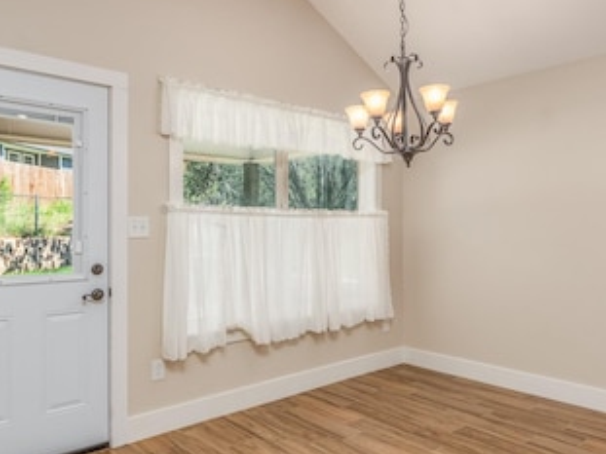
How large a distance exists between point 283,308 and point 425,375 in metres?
1.56

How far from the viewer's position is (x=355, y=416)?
3.54 metres

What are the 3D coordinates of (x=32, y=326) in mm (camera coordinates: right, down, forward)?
(-1484, 548, 2855)

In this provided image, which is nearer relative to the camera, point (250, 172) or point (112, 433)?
point (112, 433)

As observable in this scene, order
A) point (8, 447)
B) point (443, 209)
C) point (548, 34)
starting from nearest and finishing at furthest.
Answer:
1. point (8, 447)
2. point (548, 34)
3. point (443, 209)

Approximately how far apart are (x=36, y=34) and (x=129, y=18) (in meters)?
0.57

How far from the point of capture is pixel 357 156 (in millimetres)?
4409

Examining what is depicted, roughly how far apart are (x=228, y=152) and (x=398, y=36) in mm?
1736

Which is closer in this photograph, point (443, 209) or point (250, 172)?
point (250, 172)

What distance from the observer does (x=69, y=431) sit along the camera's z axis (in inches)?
117

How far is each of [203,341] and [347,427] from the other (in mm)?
1124

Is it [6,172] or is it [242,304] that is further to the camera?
[242,304]

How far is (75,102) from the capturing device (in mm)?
2979

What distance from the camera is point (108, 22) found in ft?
10.2

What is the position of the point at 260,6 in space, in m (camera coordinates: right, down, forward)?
(-0.31, -1.67, 3.81)

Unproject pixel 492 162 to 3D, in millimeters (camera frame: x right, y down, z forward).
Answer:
(1619, -548, 4179)

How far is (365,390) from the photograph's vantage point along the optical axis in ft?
13.4

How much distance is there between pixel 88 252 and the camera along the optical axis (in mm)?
3042

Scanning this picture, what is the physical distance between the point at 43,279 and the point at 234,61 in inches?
76.4

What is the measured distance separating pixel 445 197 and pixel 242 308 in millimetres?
2133

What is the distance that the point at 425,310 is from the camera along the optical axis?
4694 mm

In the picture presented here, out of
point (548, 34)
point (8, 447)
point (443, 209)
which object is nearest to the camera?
point (8, 447)

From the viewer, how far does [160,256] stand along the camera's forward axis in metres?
3.32
